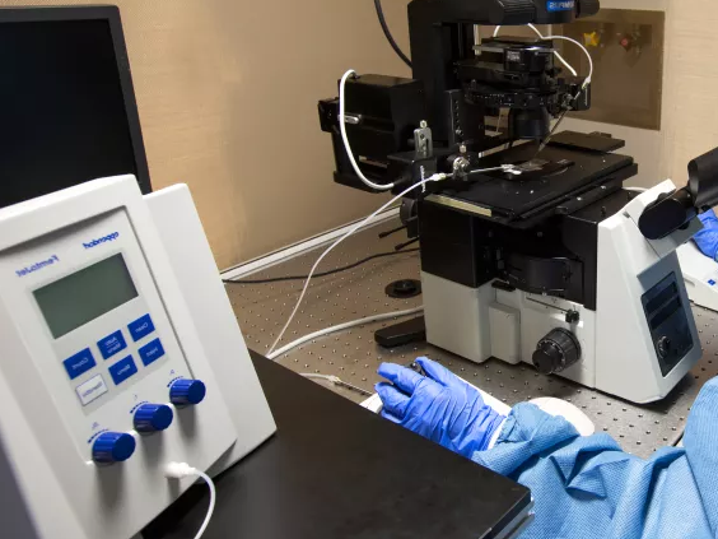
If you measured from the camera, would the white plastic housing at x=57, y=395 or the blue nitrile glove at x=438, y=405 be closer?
the white plastic housing
